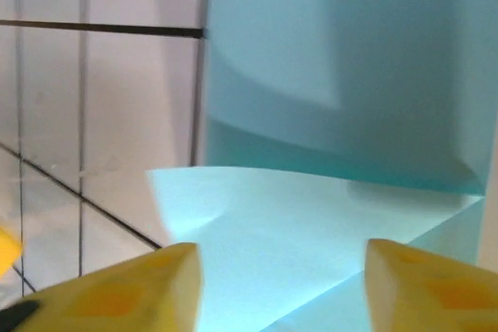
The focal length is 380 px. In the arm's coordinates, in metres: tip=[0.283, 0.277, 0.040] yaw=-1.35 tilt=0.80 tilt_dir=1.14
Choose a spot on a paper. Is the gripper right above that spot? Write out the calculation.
Paper: at (280, 237)
Spot straight below the gripper: (338, 233)
Offset right in the image ≈ -0.023 m
Offset up in the image ≈ -0.005 m
Image right, in the arm's axes = (cos(yaw), sin(yaw)) = (cos(-1.35), sin(-1.35)) = (0.219, -0.976)
Image up, in the arm's axes = (-sin(yaw), cos(yaw)) = (0.976, 0.219)
Move = offset right * image right + offset up * image up = -0.023 * (0.219, -0.976) + (-0.005) * (0.976, 0.219) = (-0.010, 0.021) m
New position = tip + move = (0.283, 0.277) + (-0.010, 0.021) = (0.273, 0.298) m
Length of the move = sqrt((-0.010)^2 + 0.021^2) = 0.023 m
Lined up (within 0.02 m)? 0.023 >= 0.02, so no
